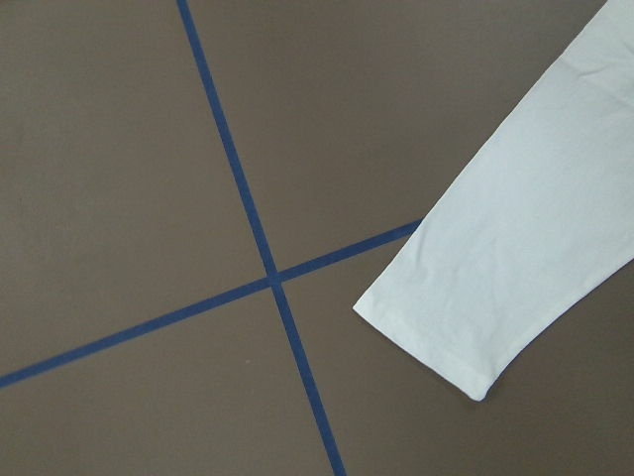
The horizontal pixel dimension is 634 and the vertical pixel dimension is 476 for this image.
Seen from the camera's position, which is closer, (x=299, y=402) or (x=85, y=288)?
(x=299, y=402)

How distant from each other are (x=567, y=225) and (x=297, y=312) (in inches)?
9.92

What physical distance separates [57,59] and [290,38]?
238 mm

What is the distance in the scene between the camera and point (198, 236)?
431 mm

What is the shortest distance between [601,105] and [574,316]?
0.20m

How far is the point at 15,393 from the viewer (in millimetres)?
421

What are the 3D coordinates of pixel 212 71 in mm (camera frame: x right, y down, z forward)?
(-103, -166, 453)

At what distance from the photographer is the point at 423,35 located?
1.455 feet

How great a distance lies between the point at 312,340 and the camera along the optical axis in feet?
1.34

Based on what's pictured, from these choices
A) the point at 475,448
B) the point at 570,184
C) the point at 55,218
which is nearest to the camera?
the point at 475,448

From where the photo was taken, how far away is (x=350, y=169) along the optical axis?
16.94 inches

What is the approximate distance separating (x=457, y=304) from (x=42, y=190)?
407 mm

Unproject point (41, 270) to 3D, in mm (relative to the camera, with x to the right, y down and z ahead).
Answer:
(-262, 28, 436)

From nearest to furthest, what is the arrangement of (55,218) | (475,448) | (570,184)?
(475,448)
(570,184)
(55,218)

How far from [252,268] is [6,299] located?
0.24 m

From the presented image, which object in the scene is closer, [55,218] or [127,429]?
[127,429]

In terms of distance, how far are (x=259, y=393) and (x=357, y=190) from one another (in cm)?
20.2

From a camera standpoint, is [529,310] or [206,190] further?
[206,190]

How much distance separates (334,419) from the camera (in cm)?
39.9

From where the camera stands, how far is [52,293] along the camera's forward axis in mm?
432

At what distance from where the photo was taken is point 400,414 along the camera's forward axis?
1.299 ft

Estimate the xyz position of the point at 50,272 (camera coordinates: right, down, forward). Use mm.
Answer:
(-253, 30, 435)

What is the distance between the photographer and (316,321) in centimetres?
41.2
